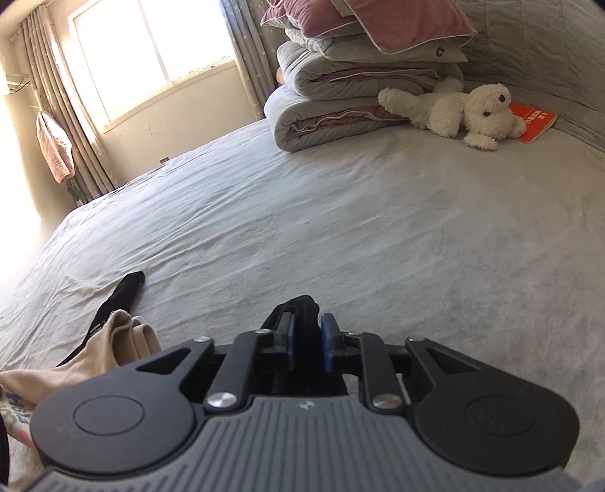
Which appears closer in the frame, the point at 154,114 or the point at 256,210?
the point at 256,210

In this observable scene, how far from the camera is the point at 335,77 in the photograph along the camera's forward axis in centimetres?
60.1

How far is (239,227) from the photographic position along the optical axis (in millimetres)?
469

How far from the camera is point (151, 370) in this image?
69 millimetres

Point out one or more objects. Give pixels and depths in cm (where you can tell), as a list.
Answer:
- black garment (298, 322)
- white plush toy (469, 110): 45.7 cm
- black sock-like strip (121, 295): 38.0 cm
- orange book (536, 123)
- pink pillow (371, 22): 42.2 cm

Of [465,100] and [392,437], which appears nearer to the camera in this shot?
[392,437]

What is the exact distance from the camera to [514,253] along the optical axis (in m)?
0.25

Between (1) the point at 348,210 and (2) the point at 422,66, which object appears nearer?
(1) the point at 348,210

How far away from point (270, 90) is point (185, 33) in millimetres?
1032

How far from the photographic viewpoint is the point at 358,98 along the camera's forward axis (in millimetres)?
650

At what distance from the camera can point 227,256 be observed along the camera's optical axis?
416 millimetres

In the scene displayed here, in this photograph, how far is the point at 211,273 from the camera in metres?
0.39

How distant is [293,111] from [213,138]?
192.7cm

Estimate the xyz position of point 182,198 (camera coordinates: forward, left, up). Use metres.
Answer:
(0.724, 0.343, 0.145)

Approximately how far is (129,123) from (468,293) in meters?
2.74

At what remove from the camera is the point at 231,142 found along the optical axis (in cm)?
112.1

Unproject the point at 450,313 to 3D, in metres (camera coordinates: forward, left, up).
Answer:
(0.225, -0.131, -0.056)

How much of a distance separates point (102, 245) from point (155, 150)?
191.8 cm
